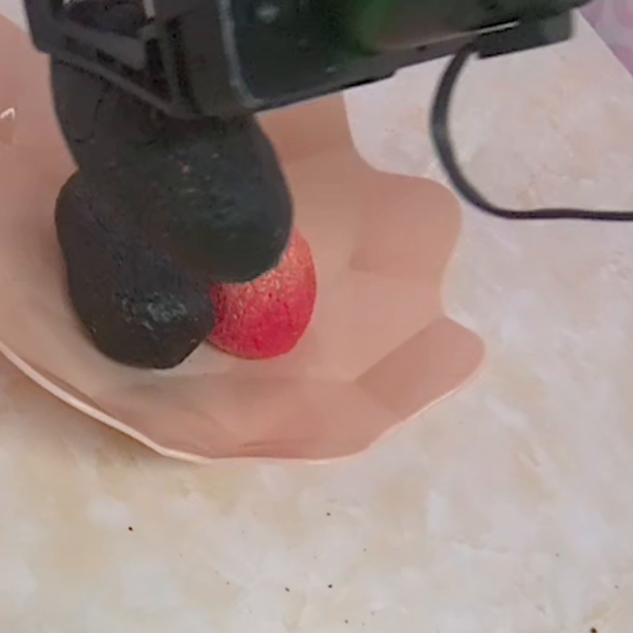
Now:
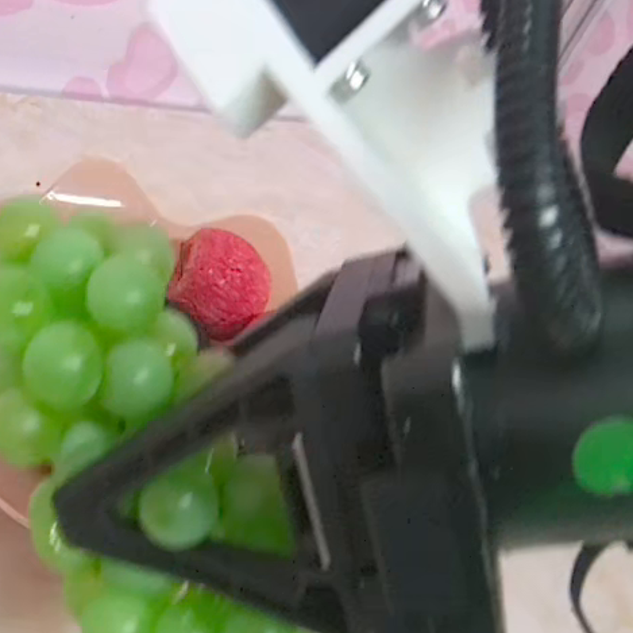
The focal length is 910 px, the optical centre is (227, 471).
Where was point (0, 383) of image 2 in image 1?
moved
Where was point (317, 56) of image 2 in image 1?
moved
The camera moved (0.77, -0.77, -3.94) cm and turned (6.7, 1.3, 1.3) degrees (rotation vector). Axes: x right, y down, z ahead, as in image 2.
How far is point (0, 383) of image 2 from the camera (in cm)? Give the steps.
In image 1: it moved, so can't triangulate
Depth ≈ 23.1 cm
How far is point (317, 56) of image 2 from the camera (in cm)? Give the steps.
In image 1: it moved, so can't triangulate
Depth ≈ 16.2 cm
